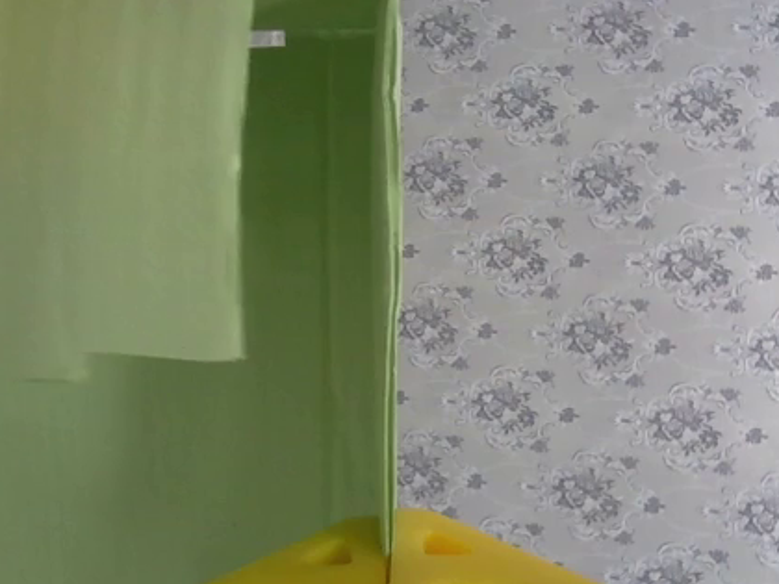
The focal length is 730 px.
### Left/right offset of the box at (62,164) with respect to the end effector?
3.0 cm left, approximately.

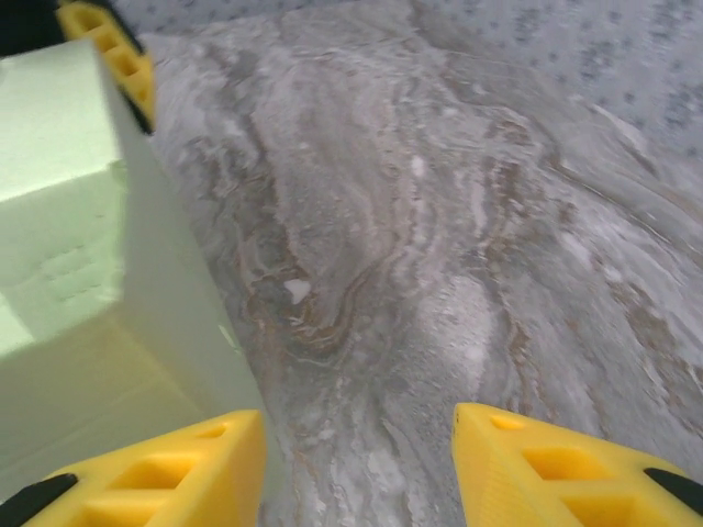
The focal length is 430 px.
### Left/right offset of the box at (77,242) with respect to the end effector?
6.8 cm left, approximately.

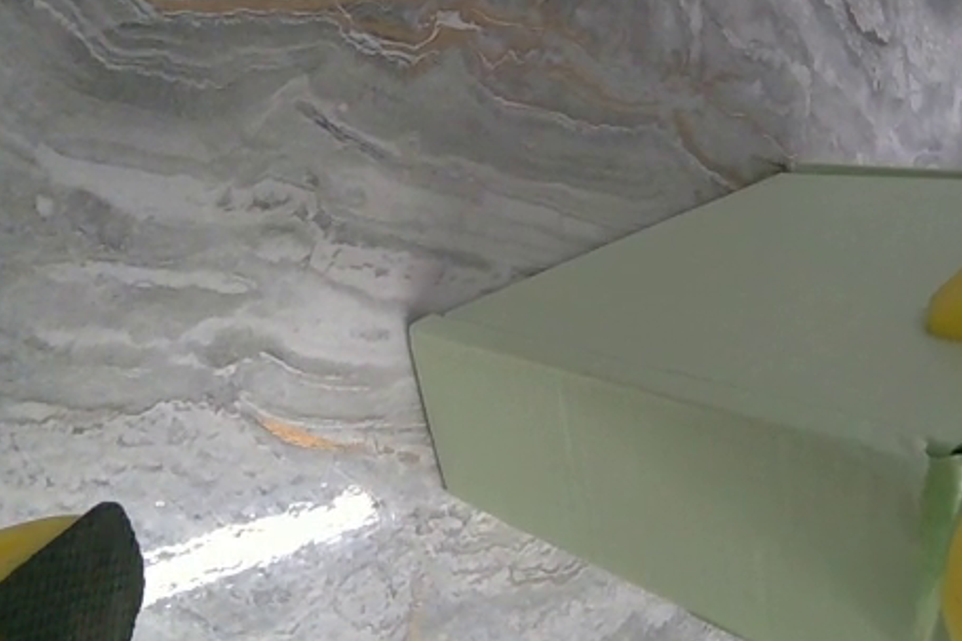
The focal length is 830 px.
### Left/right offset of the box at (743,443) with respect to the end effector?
2.9 cm right, approximately.

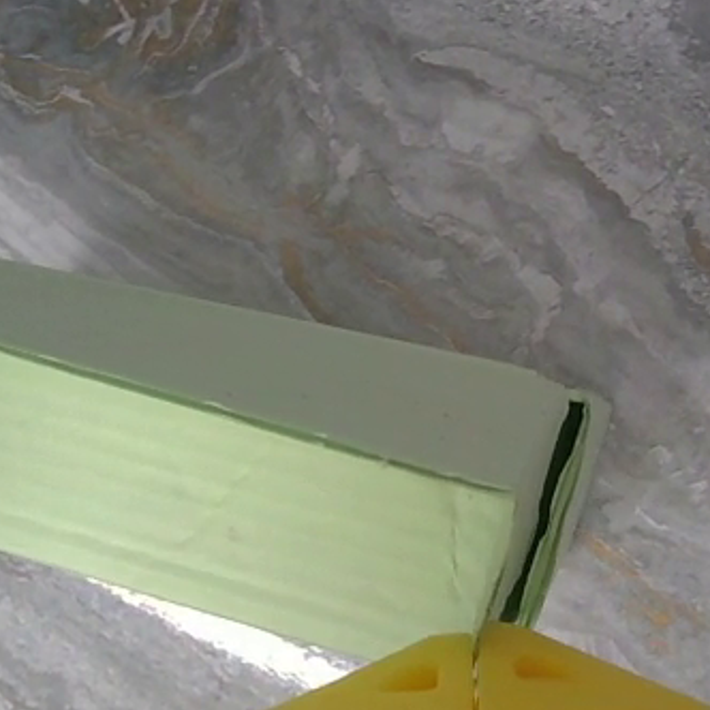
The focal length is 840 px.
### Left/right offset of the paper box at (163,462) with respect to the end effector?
3.8 cm left, approximately.

